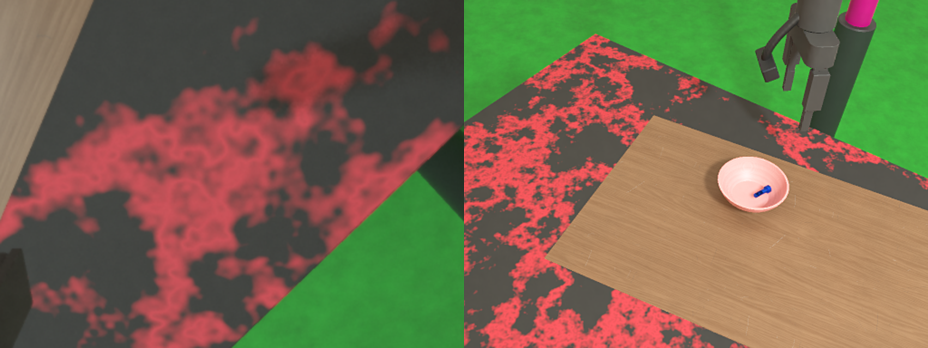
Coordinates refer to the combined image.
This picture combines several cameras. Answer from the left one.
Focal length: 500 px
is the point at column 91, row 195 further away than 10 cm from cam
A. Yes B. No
A
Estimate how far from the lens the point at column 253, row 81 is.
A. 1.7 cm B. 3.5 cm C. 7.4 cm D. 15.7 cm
D
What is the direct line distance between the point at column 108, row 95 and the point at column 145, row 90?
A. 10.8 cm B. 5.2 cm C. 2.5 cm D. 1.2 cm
D
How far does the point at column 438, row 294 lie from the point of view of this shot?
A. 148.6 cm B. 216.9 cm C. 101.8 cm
C
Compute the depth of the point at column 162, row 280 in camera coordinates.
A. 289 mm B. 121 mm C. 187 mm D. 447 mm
C
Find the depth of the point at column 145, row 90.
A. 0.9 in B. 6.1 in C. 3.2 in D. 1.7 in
B
